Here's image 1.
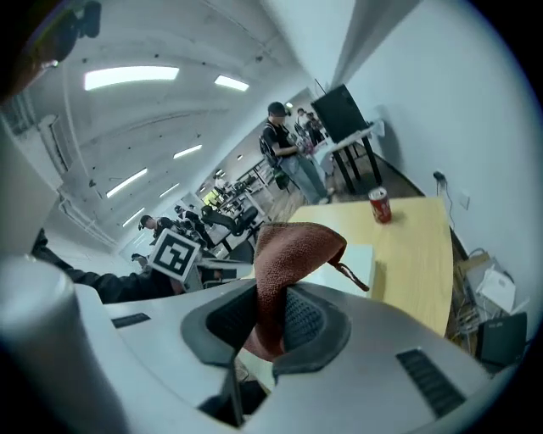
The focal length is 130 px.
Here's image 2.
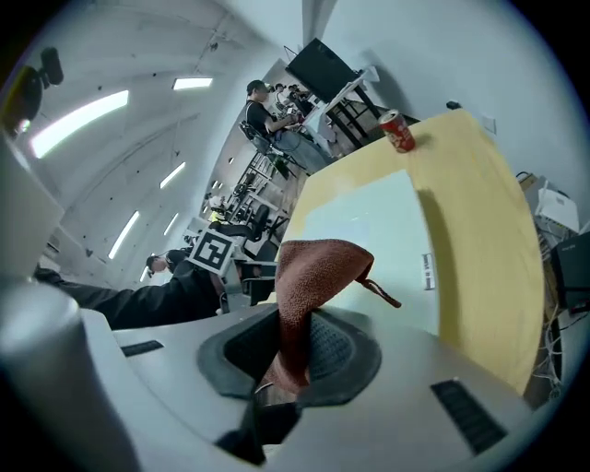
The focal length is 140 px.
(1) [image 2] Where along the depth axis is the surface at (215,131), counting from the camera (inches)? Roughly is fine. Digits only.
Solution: 142
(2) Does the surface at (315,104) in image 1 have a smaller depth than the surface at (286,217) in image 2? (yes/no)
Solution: Yes.
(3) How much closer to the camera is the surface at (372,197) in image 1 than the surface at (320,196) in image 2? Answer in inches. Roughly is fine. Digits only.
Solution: 7
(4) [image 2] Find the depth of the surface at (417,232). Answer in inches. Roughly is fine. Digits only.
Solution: 5
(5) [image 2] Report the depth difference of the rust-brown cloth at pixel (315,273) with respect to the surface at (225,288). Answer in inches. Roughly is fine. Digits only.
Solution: -4
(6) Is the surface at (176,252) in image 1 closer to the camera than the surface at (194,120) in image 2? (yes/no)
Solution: Yes.
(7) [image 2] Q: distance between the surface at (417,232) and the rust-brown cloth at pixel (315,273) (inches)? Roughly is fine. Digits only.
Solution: 5
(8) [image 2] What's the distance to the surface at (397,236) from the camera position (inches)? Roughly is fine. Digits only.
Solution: 6
